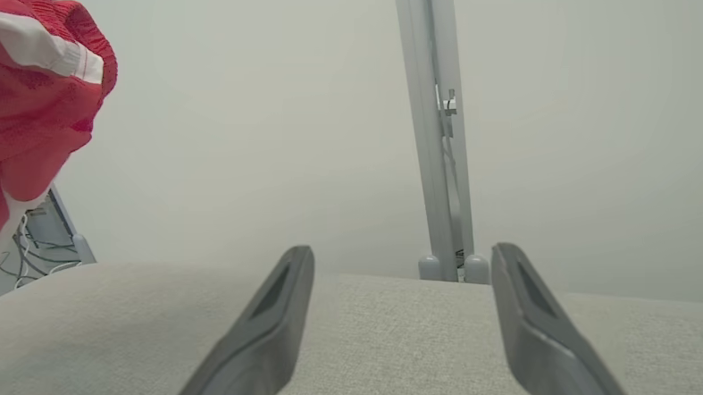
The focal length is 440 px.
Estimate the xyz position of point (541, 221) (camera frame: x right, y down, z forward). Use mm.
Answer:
(269, 34, 604)

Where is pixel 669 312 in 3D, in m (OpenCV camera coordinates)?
(0.240, 0.087, 0.312)

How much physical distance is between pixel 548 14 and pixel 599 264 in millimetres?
344

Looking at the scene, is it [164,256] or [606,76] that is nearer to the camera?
[606,76]

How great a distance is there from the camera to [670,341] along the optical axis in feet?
0.923

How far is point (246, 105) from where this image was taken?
0.732m

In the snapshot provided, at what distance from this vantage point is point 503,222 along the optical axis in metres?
0.635

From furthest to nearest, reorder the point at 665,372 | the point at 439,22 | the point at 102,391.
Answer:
the point at 439,22, the point at 102,391, the point at 665,372

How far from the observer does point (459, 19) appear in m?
0.540

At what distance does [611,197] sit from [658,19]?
22.1 centimetres

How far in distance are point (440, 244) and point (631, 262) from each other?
269mm

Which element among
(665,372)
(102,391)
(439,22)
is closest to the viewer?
(665,372)

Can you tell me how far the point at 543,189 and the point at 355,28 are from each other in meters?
0.339

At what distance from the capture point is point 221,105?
2.475 feet

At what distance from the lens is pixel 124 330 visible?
434 millimetres

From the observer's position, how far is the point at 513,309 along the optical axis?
0.085 m

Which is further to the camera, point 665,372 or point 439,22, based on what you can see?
point 439,22

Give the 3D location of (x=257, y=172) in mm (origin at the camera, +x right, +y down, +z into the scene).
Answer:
(-161, -43, 786)

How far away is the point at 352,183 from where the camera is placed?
71.4cm

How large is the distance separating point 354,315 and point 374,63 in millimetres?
369

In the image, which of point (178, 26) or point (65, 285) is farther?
point (178, 26)

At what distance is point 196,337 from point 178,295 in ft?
0.359

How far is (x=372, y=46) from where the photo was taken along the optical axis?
1.969 feet
